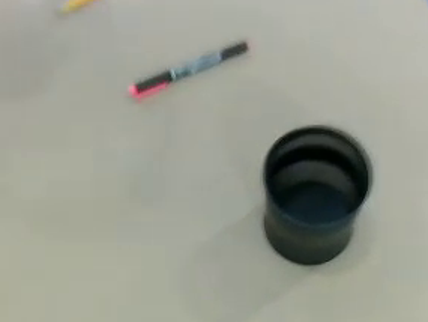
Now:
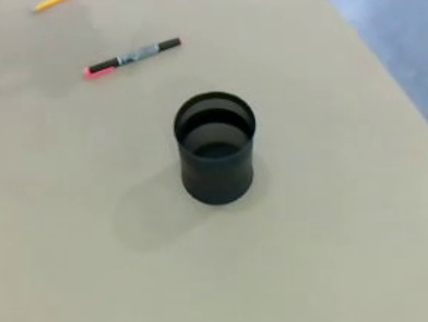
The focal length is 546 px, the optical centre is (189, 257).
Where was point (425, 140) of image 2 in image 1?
out of view
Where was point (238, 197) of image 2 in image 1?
[335, 256]
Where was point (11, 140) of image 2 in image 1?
[44, 181]
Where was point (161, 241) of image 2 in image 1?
[245, 314]
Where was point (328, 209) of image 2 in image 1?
out of view
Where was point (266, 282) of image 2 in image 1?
out of view
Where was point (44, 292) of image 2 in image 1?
out of view
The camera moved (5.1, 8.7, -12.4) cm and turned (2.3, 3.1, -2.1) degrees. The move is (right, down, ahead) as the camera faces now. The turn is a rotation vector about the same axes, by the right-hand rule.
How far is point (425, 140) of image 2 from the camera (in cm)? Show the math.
Match in image 1: out of view, so can't triangulate
Depth: about 61.4 cm
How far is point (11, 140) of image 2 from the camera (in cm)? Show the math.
Match in image 1: (44, 181)
Lens distortion: too large to triangulate
Depth: about 66.0 cm
